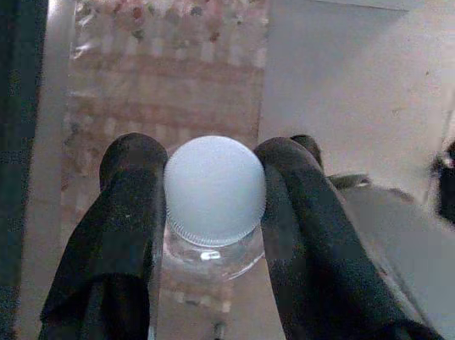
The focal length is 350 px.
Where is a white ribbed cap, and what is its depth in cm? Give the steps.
Location: (214, 177)
Endpoints: (214, 136), (214, 246)
Apparent size = 246 - 136 = 110 px
Real size ≈ 2.8 cm
Depth = focal length × real size / apparent size = 350 × 2.8 / 110 = 8.9 cm
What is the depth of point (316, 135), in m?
0.64
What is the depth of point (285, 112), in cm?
64.3
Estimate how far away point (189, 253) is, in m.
0.09
